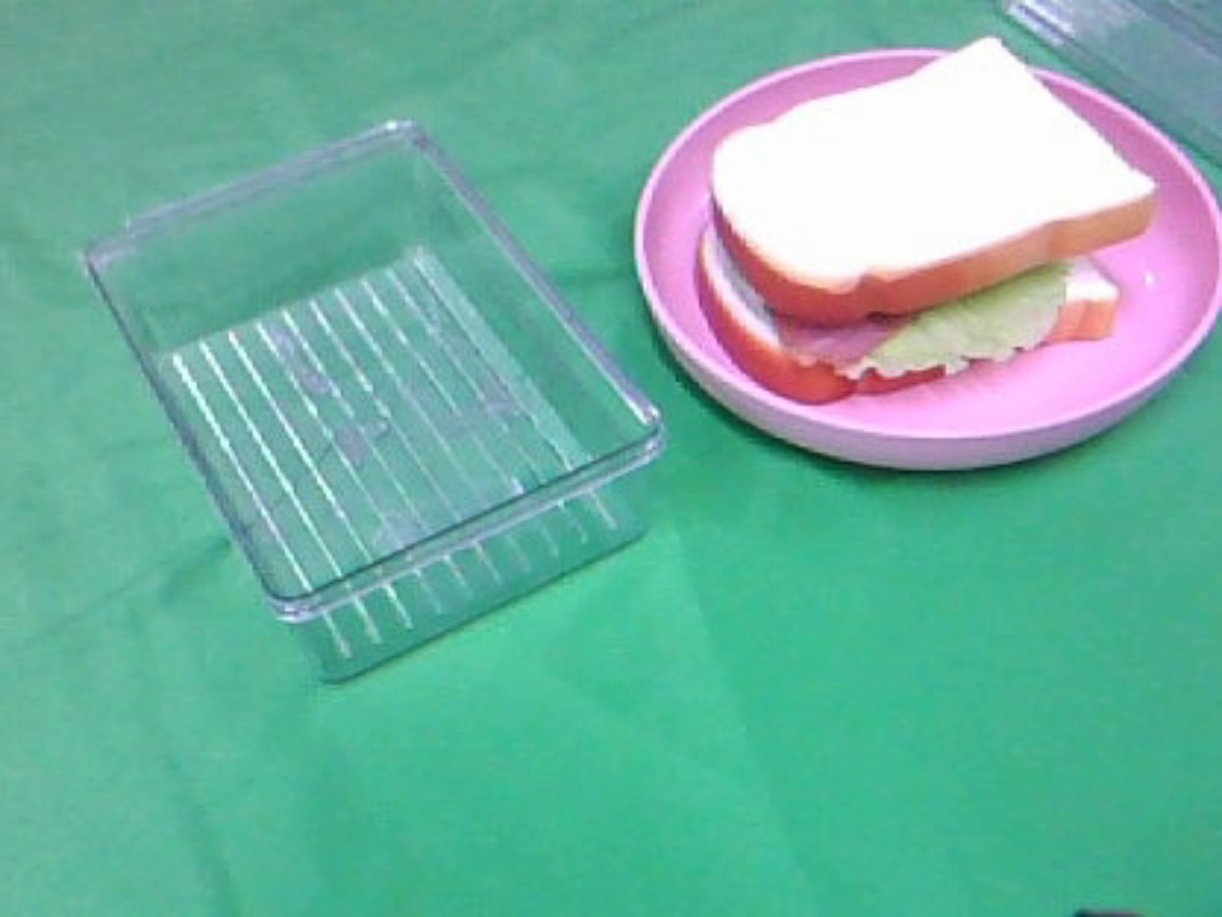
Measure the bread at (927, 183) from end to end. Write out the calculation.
Real size ~ 13.5 cm
Endpoints: (732, 253), (1089, 126)
Size in pixels = sqrt((1089 - 732)**2 + (253 - 126)**2) = 379 px
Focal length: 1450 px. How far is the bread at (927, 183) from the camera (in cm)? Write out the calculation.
Depth = focal length * real size / size in pixels = 1450 * 13.5 / 379 = 51.6 cm
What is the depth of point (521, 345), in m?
0.54
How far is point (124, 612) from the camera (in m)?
0.48
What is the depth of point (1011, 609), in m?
0.46
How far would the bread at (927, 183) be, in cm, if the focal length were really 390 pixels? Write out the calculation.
Depth = focal length * real size / size in pixels = 390 * 13.5 / 379 = 13.9 cm
